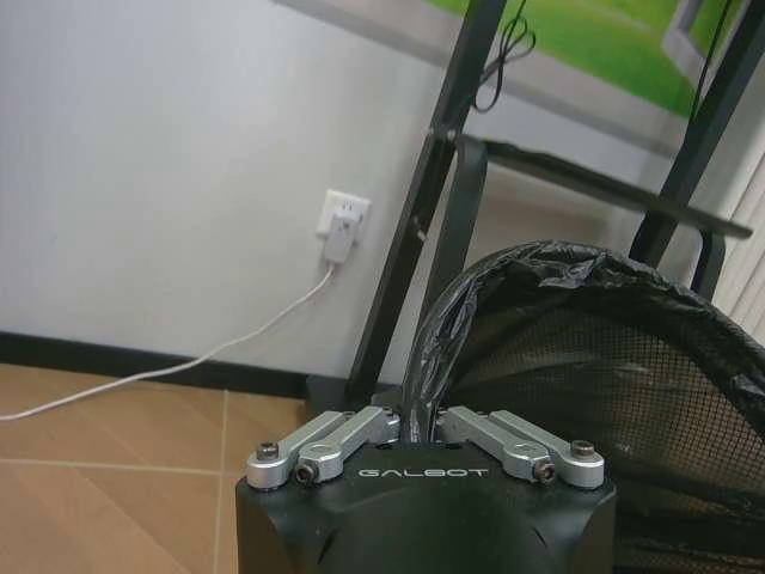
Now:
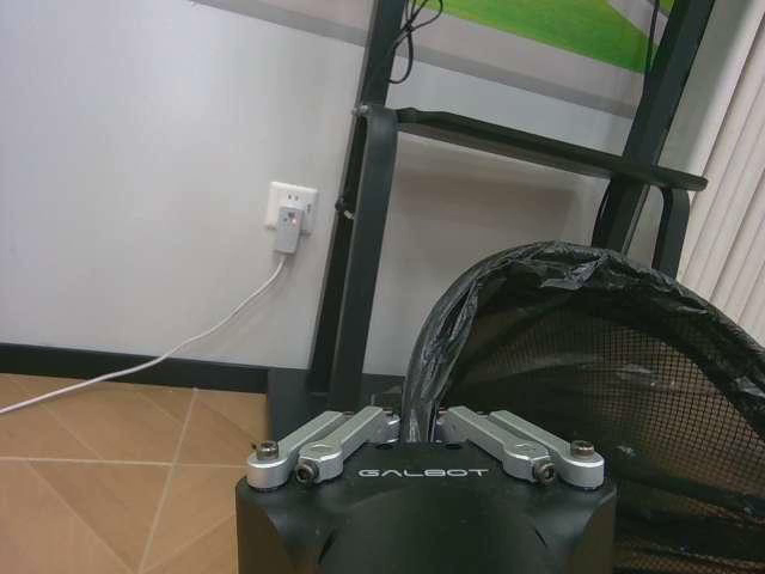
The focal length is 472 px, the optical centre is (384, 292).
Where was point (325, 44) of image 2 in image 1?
[398, 59]
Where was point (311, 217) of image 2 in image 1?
[362, 227]
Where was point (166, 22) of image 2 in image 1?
[244, 19]
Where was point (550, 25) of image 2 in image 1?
[607, 63]
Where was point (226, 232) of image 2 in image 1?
[276, 237]
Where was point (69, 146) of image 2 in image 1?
[127, 137]
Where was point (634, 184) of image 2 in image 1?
[669, 222]
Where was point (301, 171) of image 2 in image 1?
[358, 182]
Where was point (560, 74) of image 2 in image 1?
[609, 110]
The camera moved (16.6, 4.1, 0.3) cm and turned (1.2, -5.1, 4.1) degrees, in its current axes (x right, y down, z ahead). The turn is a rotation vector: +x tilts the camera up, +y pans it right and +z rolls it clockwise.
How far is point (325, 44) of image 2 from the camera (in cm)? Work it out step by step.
Match in image 1: (398, 59)
Lens distortion: small
Without the rotation = (398, 59) rotated by (-1.2, 5.1, -4.1) degrees = (424, 68)
Disparity in x = 424 - 325 = 99 px
Pixels from centre = 424 - 384 = 40 px
Depth = (focal length * move right - pixels from centre * move ahead) / disparity = (472 * 16.6 - 40 * 0.3) / 99 = (7835.2 - 12) / 99 = 7823.2 / 99 = 79.0 cm
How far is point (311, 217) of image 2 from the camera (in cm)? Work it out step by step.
Match in image 1: (362, 227)
Lens distortion: small
Without the rotation = (362, 227) rotated by (-1.2, 5.1, -4.1) degrees = (400, 237)
Disparity in x = 400 - 311 = 89 px
Pixels from centre = 400 - 384 = 16 px
Depth = (focal length * move right - pixels from centre * move ahead) / disparity = (472 * 16.6 - 16 * 0.3) / 89 = (7835.2 - 4.8) / 89 = 7830.4 / 89 = 88.0 cm
